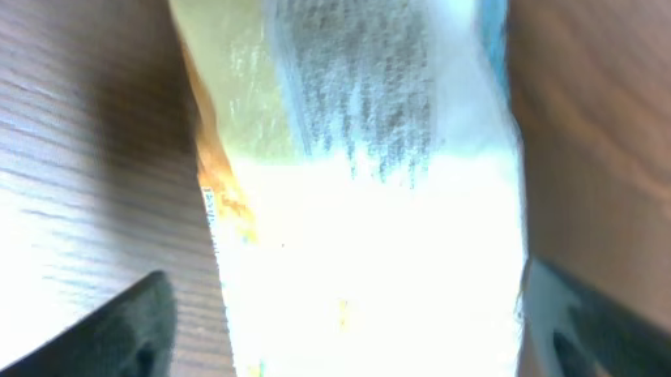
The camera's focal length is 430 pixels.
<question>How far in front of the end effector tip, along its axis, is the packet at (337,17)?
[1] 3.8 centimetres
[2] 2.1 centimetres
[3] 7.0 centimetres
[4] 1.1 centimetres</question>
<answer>[1] 3.8 centimetres</answer>
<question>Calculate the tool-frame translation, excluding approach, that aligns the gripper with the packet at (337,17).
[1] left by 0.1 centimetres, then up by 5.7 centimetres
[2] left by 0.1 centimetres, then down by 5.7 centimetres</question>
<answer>[1] left by 0.1 centimetres, then up by 5.7 centimetres</answer>
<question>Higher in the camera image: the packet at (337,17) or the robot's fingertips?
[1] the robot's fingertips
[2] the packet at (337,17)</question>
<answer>[2] the packet at (337,17)</answer>
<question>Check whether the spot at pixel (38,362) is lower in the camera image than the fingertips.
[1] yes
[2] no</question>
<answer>[1] yes</answer>
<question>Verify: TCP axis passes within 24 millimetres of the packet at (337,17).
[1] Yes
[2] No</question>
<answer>[2] No</answer>
